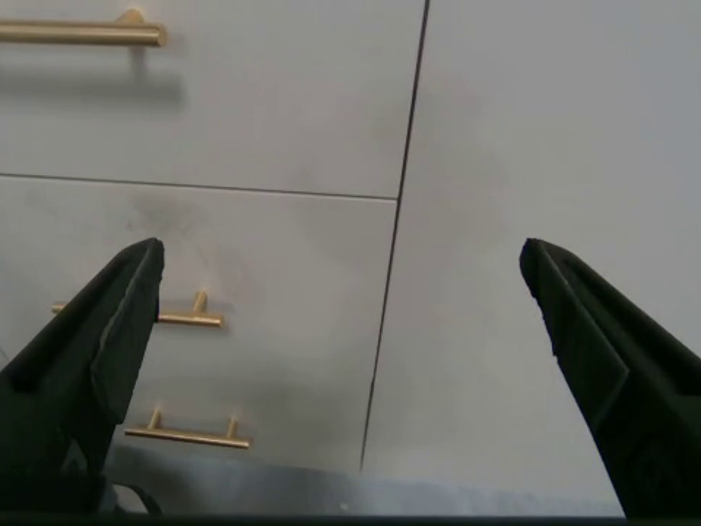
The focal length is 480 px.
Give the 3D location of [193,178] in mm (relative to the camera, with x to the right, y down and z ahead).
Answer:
(-109, -58, 322)

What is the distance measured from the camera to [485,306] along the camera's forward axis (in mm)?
417

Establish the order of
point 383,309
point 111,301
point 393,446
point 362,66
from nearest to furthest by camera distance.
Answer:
point 111,301
point 362,66
point 383,309
point 393,446

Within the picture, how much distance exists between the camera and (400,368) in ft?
1.62

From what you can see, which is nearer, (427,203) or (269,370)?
(427,203)

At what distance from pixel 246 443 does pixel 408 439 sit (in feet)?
0.68

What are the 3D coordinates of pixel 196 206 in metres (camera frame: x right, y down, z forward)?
(-0.112, -0.041, 0.339)

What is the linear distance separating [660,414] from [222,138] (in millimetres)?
275

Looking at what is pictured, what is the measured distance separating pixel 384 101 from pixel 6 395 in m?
0.25

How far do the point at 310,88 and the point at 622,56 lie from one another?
0.541 feet

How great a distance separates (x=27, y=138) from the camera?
0.30m

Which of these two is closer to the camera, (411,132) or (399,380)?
(411,132)

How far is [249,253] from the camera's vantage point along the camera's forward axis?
37.4 cm

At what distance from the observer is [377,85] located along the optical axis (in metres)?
0.27

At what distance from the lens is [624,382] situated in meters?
0.09

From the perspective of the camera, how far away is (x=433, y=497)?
68.9cm

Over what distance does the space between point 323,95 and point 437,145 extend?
78mm

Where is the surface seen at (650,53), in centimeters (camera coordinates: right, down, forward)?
(15.4, -10.8, 25.8)

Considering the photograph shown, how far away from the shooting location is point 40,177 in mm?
321

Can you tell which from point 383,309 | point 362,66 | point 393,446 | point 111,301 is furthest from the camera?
point 393,446

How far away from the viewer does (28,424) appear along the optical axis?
0.07 m

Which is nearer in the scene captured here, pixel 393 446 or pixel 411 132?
pixel 411 132
